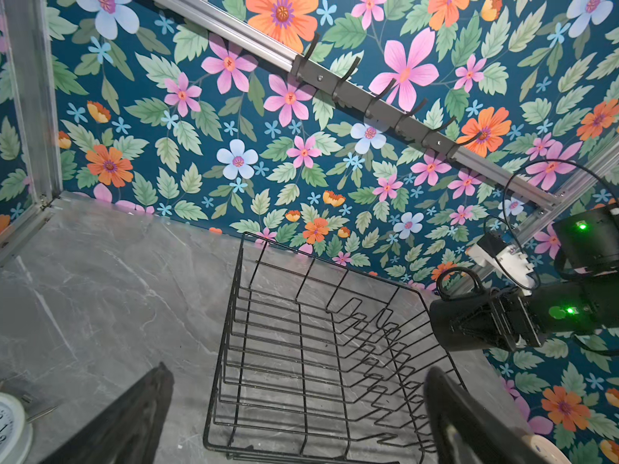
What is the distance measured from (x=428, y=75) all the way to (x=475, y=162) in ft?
0.759

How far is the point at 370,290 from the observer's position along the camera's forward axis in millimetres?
764

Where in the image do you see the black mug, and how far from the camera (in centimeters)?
[459,321], 41.5 centimeters

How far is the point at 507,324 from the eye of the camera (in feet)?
1.178

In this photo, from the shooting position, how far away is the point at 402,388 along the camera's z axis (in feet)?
1.825

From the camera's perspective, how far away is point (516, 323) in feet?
1.170

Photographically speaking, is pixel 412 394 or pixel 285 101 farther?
pixel 412 394

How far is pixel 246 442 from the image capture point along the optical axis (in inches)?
14.27

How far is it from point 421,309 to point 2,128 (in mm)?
1021

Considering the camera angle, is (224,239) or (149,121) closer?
(149,121)

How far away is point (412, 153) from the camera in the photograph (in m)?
0.635

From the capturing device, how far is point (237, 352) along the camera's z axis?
0.450m

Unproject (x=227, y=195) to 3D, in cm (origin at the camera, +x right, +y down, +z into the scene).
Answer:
(-20.1, -8.2, 61.7)

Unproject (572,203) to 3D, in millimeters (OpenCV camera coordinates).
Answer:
(723, -71, 752)

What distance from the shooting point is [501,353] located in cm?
80.8

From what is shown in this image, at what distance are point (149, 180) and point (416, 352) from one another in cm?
74.3

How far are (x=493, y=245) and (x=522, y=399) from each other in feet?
2.042

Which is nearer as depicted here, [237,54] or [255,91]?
[237,54]
